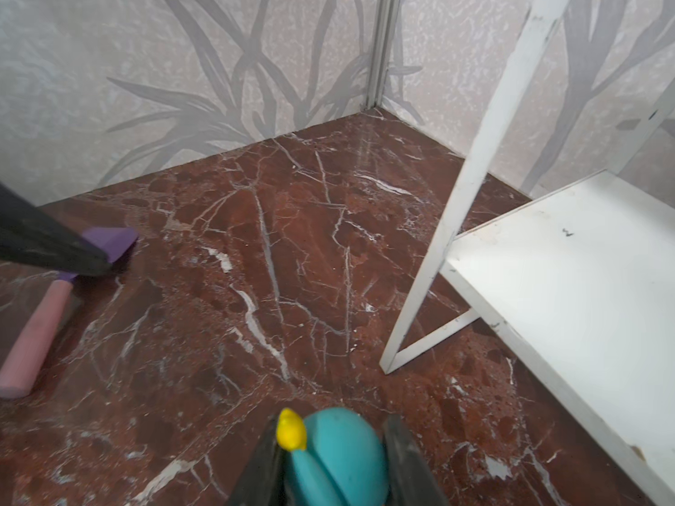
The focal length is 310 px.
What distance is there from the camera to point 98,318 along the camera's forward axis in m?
0.315

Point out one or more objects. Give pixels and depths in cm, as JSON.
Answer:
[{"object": "teal figurine", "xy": [337, 465], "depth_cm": 7.2}, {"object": "pink-handled purple shovel", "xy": [36, 338], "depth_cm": 27.0}]

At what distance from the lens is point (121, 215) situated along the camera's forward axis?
0.412 m

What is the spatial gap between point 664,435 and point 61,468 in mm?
375

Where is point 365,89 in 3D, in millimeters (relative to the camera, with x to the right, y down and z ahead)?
(65, -363, 725)

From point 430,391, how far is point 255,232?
27.7cm

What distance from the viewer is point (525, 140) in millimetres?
530

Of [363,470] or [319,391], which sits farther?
[319,391]

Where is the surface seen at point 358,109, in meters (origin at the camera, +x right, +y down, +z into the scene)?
(0.051, -0.329, 0.754)

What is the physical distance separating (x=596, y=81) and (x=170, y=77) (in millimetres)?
625

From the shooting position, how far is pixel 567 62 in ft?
1.470

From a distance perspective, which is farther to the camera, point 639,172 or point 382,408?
point 639,172

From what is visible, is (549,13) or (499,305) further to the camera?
(499,305)

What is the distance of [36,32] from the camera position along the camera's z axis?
0.367 metres

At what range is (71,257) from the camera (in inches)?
4.19

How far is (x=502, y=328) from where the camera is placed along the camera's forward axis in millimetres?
161

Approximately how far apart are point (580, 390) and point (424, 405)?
171 millimetres

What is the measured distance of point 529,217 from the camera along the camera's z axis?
215 mm
